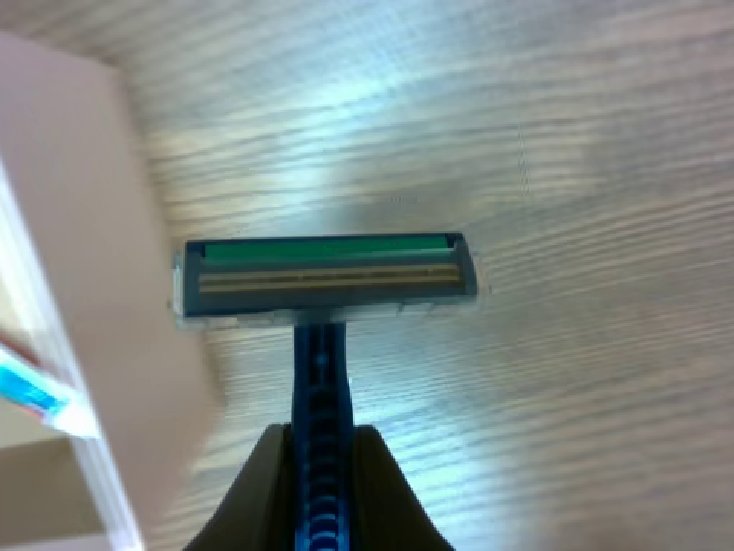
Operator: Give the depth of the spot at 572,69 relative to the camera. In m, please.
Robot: From the lens, the spot at 572,69 is about 0.227 meters away.
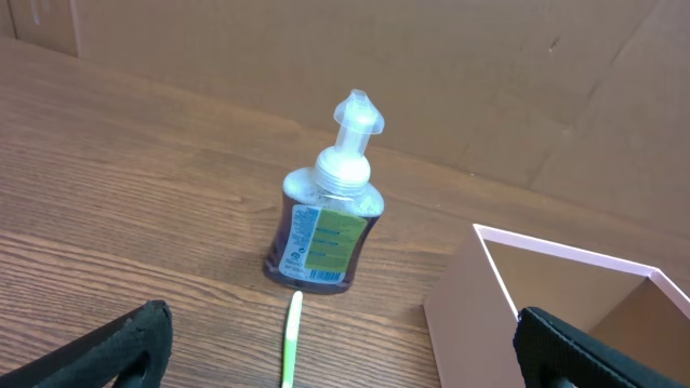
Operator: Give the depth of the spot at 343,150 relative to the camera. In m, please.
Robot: From the lens, the spot at 343,150 is about 0.251 meters away.
